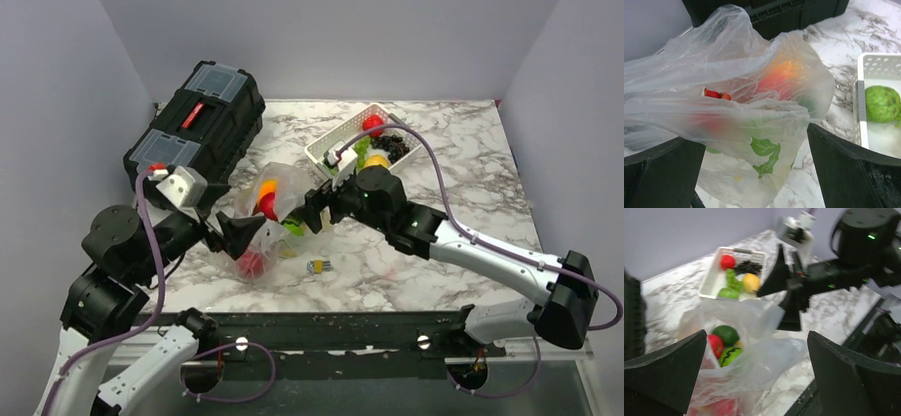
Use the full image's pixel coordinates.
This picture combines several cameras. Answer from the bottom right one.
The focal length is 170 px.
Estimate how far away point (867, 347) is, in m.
0.592
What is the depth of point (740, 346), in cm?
49.9
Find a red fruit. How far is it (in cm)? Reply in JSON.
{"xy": [715, 344], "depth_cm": 44.2}
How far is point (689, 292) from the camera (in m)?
0.668
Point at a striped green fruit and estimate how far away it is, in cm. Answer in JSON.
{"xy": [729, 355], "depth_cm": 44.5}
